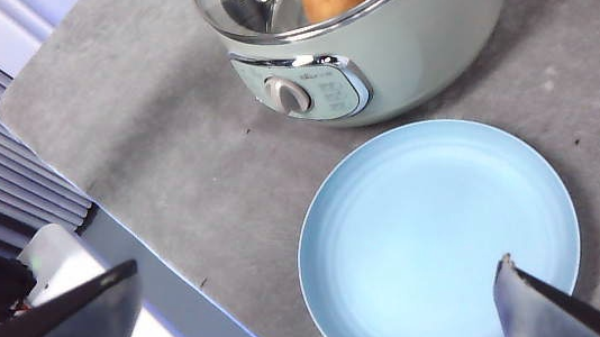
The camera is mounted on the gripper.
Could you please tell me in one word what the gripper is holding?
Nothing
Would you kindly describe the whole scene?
A light blue round plate sits on a grey surface, near a pale green electric pot with a control dial on its front. Something orange is partly visible inside the pot. Two dark gripper fingers show at the lower edges of the photo.
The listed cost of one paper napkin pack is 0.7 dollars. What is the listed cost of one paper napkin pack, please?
0.7 dollars
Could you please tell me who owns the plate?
I can't tell who owns it from the photo.
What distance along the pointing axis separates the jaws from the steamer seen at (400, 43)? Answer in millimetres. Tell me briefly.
Roughly 253 mm.
